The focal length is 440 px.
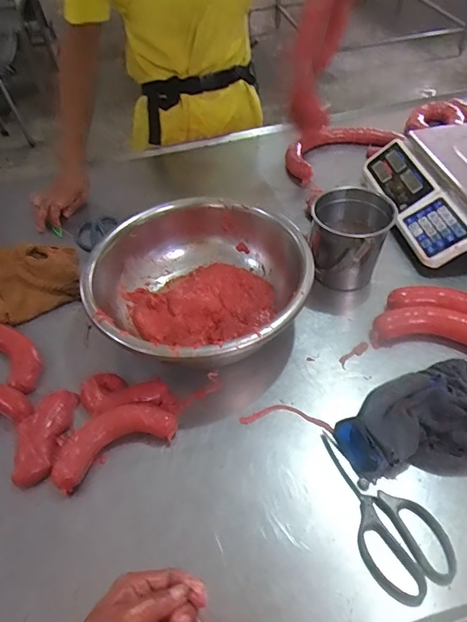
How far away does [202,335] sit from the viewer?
681mm

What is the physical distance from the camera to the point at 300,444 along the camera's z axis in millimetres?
595

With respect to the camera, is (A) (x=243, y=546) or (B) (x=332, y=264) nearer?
(A) (x=243, y=546)

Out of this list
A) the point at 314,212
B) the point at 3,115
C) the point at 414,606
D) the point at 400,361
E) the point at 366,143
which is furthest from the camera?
the point at 3,115

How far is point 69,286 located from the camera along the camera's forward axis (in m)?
0.81

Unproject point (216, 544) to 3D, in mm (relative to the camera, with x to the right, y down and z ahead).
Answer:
(-20, 272, 512)

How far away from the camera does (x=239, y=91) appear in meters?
1.09

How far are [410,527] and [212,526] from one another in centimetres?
23.2

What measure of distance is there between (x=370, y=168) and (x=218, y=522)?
76.4 cm

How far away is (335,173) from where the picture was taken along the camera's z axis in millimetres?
1012

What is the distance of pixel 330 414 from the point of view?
0.63m

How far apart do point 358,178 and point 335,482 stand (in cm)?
68.4

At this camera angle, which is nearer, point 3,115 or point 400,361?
point 400,361

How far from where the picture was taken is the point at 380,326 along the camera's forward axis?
0.70 meters

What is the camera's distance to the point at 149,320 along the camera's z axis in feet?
2.37

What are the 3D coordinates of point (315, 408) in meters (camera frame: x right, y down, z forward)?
(0.119, 0.141, 0.641)

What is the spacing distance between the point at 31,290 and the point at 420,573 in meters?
0.70

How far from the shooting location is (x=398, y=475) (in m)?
0.56

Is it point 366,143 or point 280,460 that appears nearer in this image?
point 280,460

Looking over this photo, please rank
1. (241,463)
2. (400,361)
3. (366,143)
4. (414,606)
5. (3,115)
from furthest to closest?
(3,115), (366,143), (400,361), (241,463), (414,606)

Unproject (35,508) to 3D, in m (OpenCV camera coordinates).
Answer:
(-0.251, 0.251, 0.556)

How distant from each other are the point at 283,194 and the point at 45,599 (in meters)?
0.85

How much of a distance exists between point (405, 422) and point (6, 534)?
51.7cm
